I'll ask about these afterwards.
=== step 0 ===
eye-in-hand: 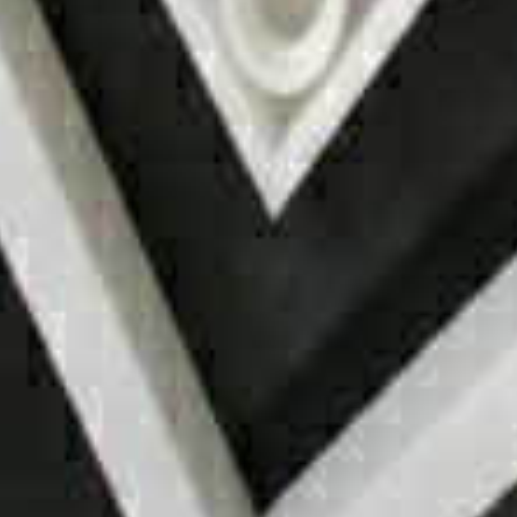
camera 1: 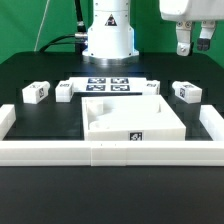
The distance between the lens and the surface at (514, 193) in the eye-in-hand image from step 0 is 21.4 cm.
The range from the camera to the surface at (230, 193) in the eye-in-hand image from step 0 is 22.4 cm.
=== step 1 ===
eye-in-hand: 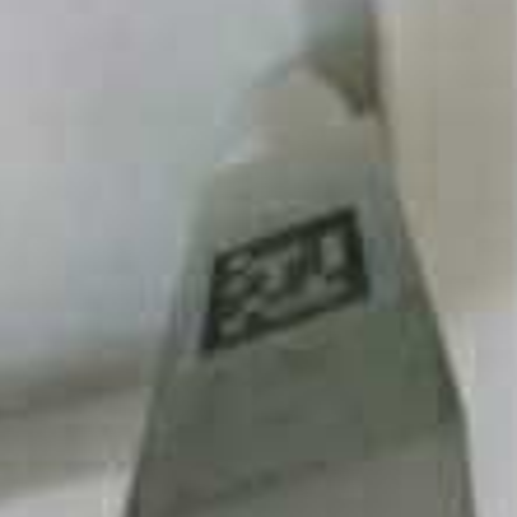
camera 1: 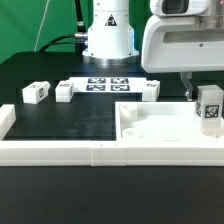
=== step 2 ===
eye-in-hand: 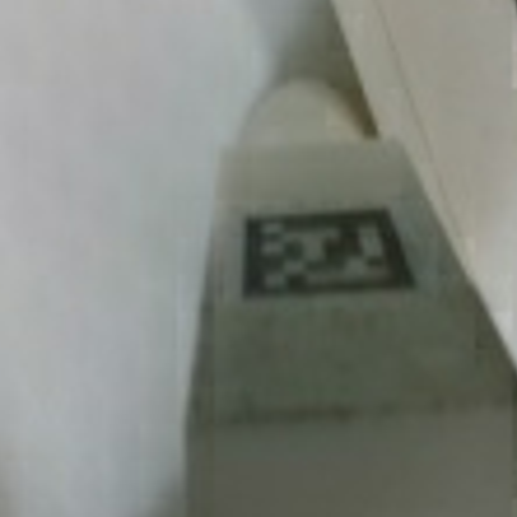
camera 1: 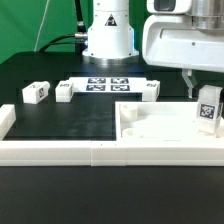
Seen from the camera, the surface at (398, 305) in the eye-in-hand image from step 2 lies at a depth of 7.6 cm.
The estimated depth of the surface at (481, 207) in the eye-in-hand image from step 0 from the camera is 21.6 cm.
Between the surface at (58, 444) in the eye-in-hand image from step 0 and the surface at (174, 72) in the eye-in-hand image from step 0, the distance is 8.2 cm.
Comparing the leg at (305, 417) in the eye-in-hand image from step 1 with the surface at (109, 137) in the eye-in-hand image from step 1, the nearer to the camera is the leg at (305, 417) in the eye-in-hand image from step 1.
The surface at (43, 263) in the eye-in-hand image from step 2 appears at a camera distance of 16.5 cm.
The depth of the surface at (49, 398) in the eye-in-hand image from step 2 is 17.0 cm.
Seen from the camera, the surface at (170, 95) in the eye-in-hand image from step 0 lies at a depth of 22.1 cm.
